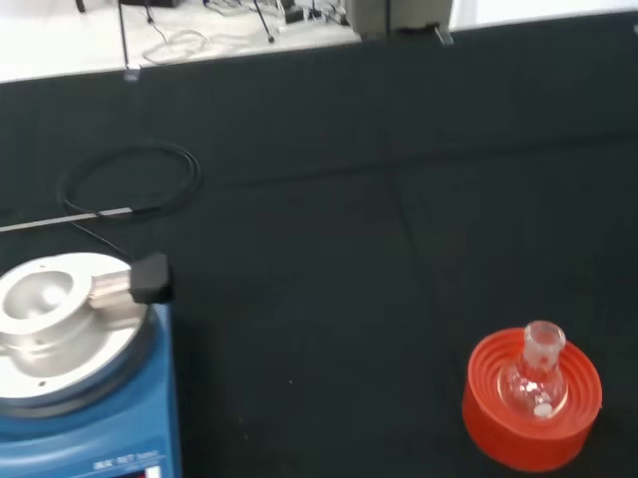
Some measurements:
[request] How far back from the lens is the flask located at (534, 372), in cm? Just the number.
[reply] 43.0
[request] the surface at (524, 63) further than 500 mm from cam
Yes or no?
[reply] Yes.
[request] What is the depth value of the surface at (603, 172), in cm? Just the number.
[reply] 69.6
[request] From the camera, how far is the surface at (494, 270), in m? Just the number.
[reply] 0.597
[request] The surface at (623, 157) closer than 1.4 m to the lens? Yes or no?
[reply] Yes.
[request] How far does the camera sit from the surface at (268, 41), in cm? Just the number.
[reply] 270.7
